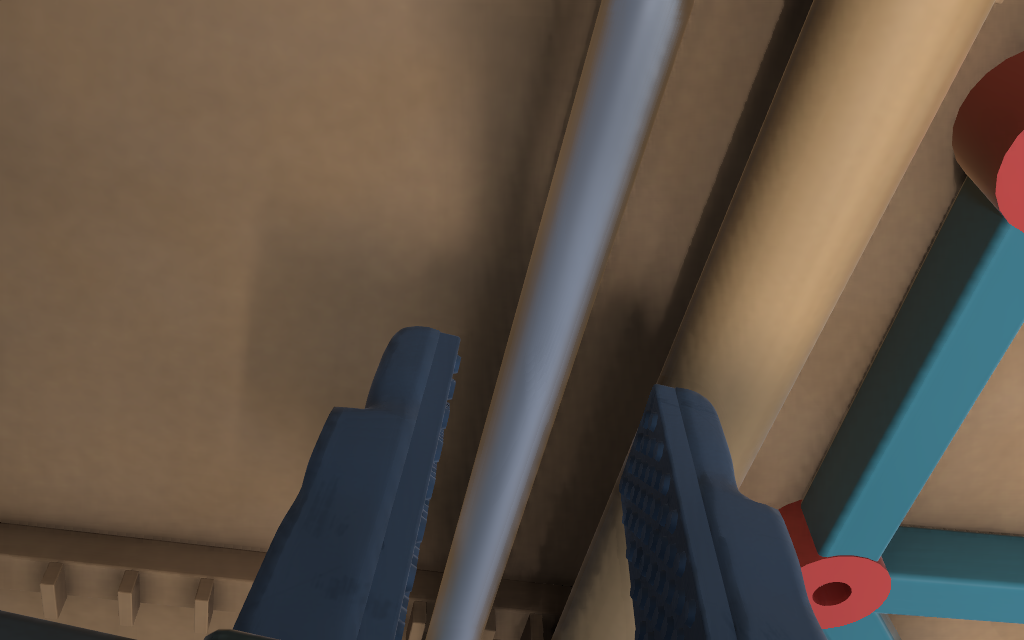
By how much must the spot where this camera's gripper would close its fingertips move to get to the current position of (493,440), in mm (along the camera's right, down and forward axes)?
(-9, 14, 74)

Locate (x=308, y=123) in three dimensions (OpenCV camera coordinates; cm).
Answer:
(-4.4, -4.2, 20.2)

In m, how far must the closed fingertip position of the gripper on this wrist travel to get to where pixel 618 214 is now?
0.054

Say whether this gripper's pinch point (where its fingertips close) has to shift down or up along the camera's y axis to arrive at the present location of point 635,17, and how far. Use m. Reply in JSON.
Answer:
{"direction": "up", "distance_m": 0.067}

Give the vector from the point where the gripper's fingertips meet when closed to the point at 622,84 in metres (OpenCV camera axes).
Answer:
(0.015, -0.057, 0.018)

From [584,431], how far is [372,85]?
0.372 feet

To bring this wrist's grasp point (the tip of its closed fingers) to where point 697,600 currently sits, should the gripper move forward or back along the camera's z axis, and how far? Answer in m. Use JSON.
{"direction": "back", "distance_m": 0.050}

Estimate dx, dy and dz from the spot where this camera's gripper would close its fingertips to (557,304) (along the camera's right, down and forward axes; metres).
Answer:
(0.005, -0.018, 0.047)

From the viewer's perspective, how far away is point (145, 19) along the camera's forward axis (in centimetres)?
18.8

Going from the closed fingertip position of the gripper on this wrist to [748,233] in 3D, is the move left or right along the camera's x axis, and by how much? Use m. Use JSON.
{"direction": "right", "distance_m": 0.041}

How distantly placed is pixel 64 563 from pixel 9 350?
2.75 inches

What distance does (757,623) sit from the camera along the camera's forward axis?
0.099 metres

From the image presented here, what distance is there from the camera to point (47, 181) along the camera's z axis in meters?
0.209

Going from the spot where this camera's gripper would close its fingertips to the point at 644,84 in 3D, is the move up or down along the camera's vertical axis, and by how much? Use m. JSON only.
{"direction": "up", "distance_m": 0.057}

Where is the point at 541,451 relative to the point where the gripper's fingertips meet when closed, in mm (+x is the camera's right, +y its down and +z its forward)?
(2, 17, 78)

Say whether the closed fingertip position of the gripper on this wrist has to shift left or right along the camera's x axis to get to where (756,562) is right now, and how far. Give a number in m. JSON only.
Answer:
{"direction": "right", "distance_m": 0.023}

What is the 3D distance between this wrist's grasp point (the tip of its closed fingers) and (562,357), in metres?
0.057

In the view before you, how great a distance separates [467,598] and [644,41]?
16.1cm

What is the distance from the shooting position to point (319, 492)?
0.334ft

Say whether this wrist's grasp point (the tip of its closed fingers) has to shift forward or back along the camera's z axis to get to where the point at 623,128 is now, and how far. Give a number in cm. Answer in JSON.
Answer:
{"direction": "forward", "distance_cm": 2.3}
